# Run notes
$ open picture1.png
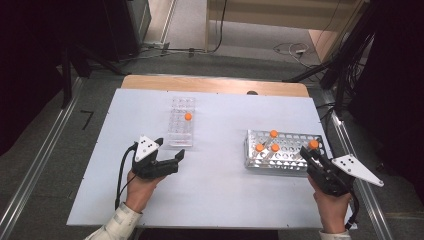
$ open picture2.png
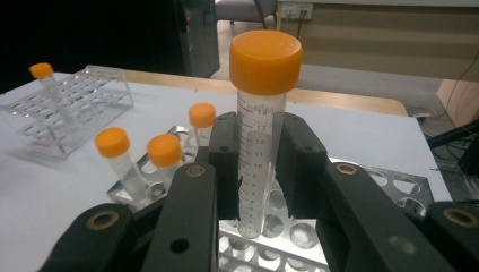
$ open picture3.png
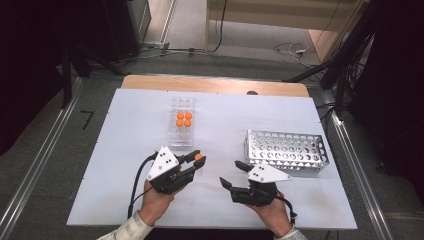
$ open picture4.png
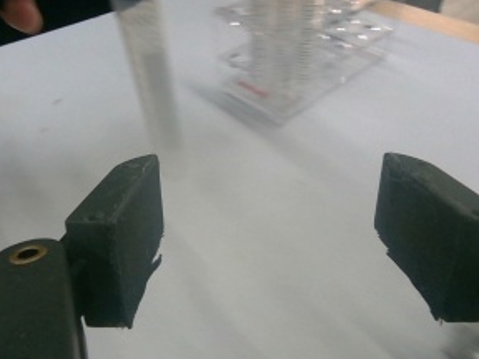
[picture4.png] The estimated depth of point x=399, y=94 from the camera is 0.318 m.
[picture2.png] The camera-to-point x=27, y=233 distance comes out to 0.252 m.
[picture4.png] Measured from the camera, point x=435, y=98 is 0.311 m away.
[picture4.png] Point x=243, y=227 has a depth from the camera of 0.225 m.
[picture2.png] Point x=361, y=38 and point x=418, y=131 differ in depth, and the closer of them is point x=418, y=131.
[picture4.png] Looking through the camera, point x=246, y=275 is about 0.202 m away.
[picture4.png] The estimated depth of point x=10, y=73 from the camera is 0.366 m.
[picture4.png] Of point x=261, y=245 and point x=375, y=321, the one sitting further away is point x=261, y=245.
